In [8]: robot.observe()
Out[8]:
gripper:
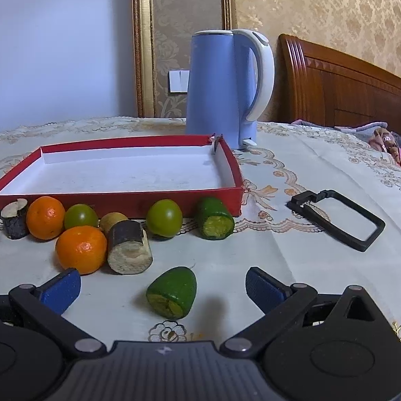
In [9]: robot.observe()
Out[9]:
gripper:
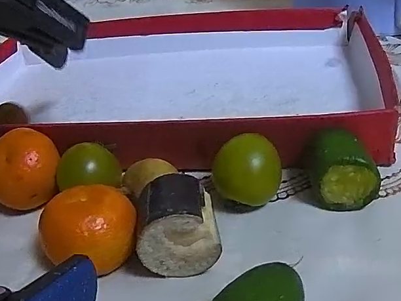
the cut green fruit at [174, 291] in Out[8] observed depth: 15.6 cm.
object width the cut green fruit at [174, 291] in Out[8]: 3.8 cm.
